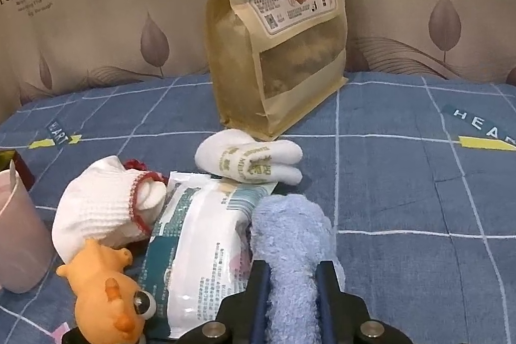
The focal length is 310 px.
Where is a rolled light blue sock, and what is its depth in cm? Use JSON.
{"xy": [292, 246], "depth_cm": 12.5}
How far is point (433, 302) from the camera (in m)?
0.178
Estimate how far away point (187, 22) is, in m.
0.399
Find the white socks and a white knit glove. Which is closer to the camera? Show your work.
White socks: pixel (250, 158), depth ≈ 20.4 cm
White knit glove: pixel (99, 206), depth ≈ 18.2 cm
Depths: 18.2 < 20.4
Closer to the camera: white knit glove
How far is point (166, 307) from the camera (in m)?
0.165
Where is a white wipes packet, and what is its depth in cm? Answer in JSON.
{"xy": [200, 246], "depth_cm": 18.1}
